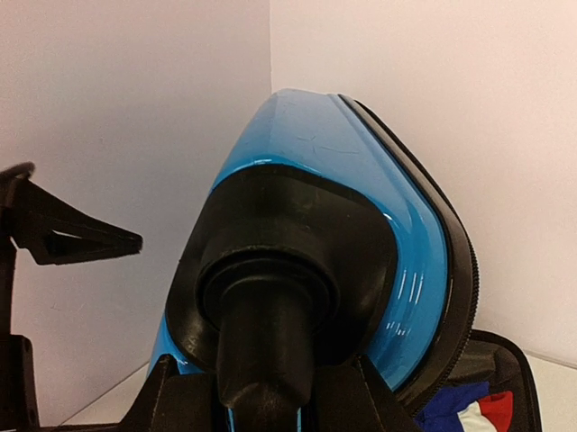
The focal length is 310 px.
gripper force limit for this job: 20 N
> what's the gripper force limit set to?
the gripper force limit is 20 N.
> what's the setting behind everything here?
it's a corner where two plain, pale walls meet.
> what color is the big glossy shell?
bright blue
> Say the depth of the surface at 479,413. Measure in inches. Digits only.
14.9
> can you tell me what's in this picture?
a shiny hard case with a black fitting on its corner and a zipper along its edge stands open, with some folded cloth inside and a dark gripper finger off to the left.
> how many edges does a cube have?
a cube has 12 edges.
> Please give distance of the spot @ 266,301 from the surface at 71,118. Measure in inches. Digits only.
16.9
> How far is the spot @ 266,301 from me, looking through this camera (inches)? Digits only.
2.9
